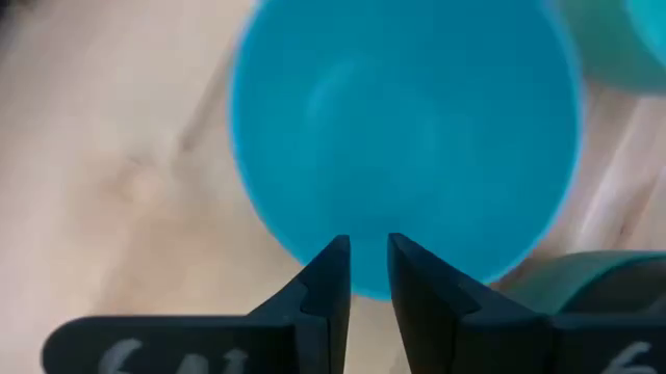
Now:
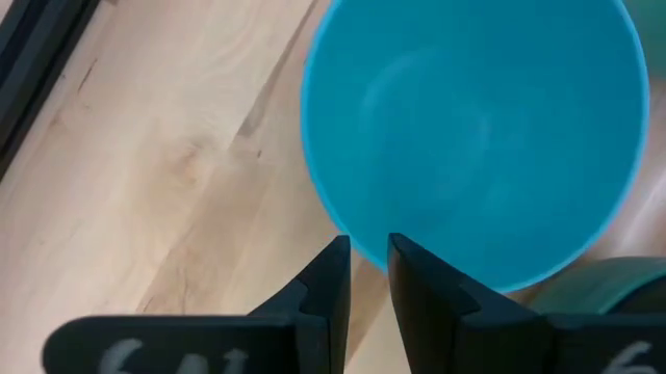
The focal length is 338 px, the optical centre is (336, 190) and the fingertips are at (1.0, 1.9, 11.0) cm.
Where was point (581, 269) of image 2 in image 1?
[543, 266]
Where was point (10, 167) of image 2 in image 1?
out of view
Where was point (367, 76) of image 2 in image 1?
[304, 83]
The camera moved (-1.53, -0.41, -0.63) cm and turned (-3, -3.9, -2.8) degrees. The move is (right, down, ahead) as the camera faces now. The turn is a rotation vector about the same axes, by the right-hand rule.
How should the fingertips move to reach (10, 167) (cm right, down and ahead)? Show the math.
In image 1: out of view, so can't triangulate
Depth by eye: about 18.1 cm
Right of the camera: about -17.7 cm
Down from the camera: about -1.2 cm
From the fingertips = (right, down, depth) - fingertips = (-17.7, -1.2, 18.1) - (1.0, 1.9, 11.0) = (-18.7, -3.1, 7.1) cm
Is that point where the fingertips would close? no
